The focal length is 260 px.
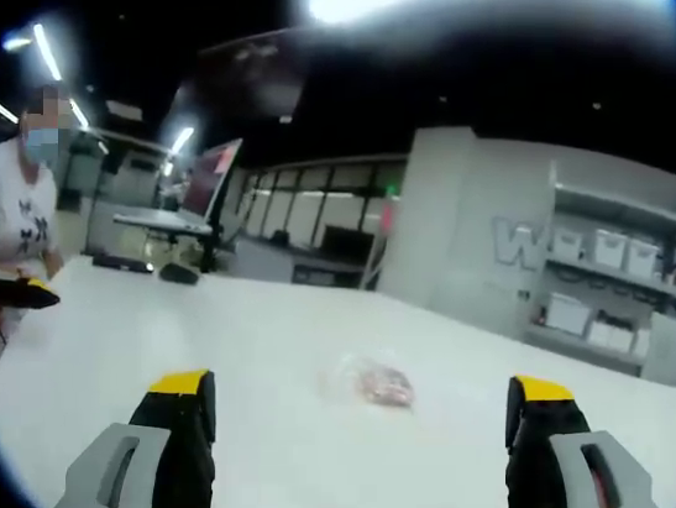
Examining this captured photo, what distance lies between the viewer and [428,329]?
712mm

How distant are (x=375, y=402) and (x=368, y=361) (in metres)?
0.126

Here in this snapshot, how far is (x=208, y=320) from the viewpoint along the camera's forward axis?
38.9 cm

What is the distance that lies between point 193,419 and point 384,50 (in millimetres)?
2872

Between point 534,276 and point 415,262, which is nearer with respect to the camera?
point 534,276

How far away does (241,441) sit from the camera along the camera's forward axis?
165 millimetres

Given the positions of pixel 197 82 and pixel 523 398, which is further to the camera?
pixel 197 82

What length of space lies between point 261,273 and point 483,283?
230.1cm

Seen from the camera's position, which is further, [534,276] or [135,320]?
[534,276]

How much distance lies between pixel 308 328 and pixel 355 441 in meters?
0.312

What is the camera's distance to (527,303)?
2.131 meters

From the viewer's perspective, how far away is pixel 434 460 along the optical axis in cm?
17.9

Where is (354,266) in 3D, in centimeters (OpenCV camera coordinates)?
(17.2, 13.3, 280.2)

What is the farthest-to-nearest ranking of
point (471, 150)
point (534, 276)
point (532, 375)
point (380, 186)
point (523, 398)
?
point (380, 186) → point (471, 150) → point (534, 276) → point (532, 375) → point (523, 398)

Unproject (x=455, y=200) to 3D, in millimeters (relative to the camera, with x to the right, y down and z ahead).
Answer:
(1309, -603, 2691)

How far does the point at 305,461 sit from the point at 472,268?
9.358ft

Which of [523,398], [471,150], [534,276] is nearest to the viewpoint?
[523,398]

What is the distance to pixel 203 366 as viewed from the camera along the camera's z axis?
25.7 centimetres

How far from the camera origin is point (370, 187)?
4.153 m

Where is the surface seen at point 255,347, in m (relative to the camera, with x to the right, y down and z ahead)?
(-0.122, 0.136, 0.351)

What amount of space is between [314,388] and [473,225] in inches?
112.90

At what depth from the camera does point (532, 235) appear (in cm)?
224.1

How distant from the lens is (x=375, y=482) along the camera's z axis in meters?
0.148
